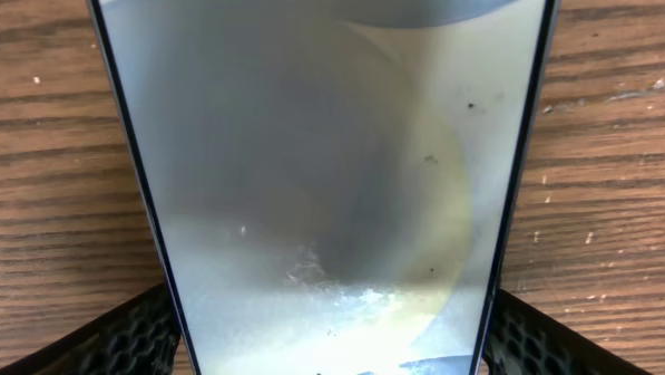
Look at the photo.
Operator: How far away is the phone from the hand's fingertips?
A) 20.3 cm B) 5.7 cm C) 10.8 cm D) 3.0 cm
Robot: B) 5.7 cm
